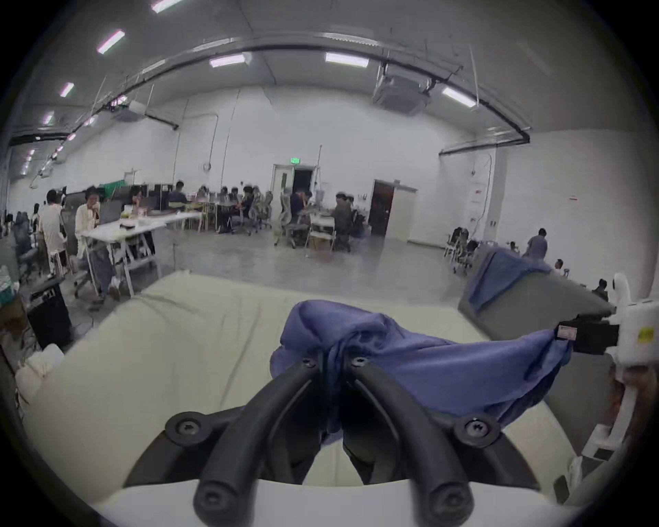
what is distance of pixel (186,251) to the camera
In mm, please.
About 2871 mm.
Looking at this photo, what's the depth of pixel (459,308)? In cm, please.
Close to 116.6 cm.
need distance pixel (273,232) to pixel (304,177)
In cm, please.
Just about 264.1 cm.
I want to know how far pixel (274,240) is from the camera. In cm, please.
430.3 cm.
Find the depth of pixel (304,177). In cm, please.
The camera is 635.1 cm from pixel (304,177).
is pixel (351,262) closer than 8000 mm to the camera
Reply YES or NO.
YES
